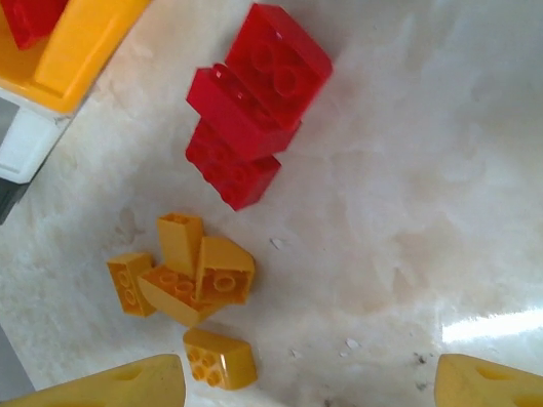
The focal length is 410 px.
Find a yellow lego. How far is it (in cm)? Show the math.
Position in the image: (221, 360)
Edge pixels: (187, 353), (256, 371)
Apparent span = sqrt((256 - 187)^2 + (371 - 353)^2) = 71 px
Actual span ≈ 5.2 cm
Distance = focal length * actual span / apparent span = 410 * 5.2 / 71 = 30.0 cm
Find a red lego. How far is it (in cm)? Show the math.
Position in the image: (280, 64)
Edge pixels: (248, 89), (308, 33)
Apparent span = sqrt((308 - 248)^2 + (89 - 33)^2) = 82 px
Actual span ≈ 3.6 cm
Distance = focal length * actual span / apparent span = 410 * 3.6 / 82 = 18.0 cm
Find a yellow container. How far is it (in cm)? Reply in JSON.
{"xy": [54, 73], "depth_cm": 24.5}
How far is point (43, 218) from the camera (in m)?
0.425
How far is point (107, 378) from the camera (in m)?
0.077
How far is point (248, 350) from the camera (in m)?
0.289
